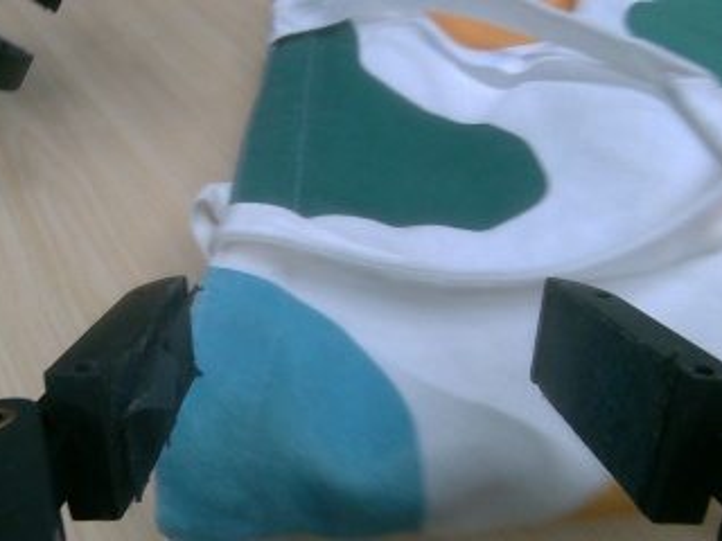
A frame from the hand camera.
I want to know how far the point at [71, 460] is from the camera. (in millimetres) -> Its depth is about 61 mm.
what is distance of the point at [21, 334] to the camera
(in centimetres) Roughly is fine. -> The camera is 19 cm from the point at [21, 334].
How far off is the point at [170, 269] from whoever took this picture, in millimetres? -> Looks like 215 mm.
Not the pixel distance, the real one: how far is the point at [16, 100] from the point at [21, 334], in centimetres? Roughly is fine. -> Estimated: 17 cm.
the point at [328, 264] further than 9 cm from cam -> yes
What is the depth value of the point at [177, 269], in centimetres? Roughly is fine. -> Roughly 22 cm.
